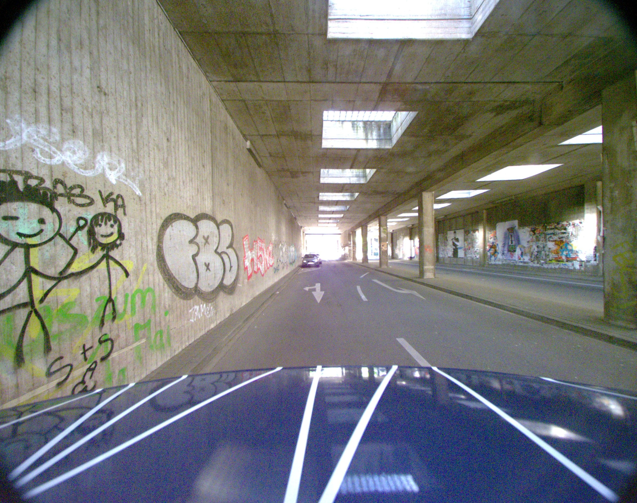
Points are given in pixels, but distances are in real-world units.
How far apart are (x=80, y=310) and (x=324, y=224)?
28.4 metres

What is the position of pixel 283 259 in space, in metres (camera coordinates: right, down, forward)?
(-2.26, 0.32, 13.81)

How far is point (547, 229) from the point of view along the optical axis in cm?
1296

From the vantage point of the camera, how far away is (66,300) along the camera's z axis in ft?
6.28

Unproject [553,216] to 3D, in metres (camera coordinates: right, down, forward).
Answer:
(13.19, -2.11, 12.62)

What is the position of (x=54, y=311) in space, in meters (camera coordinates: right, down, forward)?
(-2.14, 0.47, 1.81)

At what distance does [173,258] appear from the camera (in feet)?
10.8

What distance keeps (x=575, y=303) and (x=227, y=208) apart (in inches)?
380

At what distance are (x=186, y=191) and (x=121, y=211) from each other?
132 centimetres

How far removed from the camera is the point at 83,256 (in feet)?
6.70

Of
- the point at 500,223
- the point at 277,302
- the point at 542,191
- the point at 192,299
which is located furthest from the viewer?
the point at 500,223

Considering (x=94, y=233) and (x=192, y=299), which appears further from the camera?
(x=192, y=299)

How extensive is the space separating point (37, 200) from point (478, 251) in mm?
22903

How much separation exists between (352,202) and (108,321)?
13955mm

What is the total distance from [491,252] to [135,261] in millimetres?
21168

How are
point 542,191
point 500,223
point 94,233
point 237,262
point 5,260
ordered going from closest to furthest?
1. point 5,260
2. point 94,233
3. point 237,262
4. point 542,191
5. point 500,223

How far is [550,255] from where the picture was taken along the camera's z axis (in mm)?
12855

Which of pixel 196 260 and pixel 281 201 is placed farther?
pixel 281 201

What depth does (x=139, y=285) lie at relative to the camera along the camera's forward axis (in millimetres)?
2679

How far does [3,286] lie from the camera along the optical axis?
4.94ft

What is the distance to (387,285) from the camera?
10265mm

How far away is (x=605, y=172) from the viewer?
3.80 meters

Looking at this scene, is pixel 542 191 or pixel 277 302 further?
pixel 542 191
